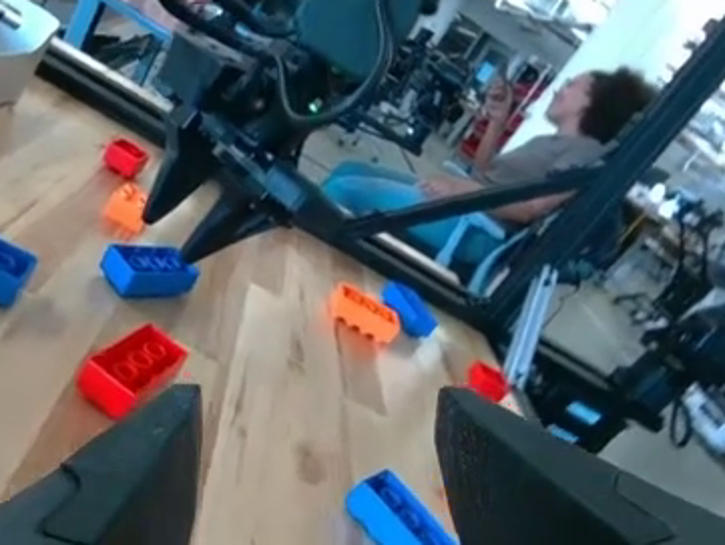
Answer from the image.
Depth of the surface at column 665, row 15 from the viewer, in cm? 414.3 cm
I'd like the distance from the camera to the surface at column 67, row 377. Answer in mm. 328 mm
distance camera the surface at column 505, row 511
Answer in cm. 8.4 cm
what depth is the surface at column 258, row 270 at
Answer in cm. 58.9 cm
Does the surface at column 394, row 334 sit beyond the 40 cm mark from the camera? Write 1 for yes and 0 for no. 1
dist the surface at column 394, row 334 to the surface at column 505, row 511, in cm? 53.2 cm
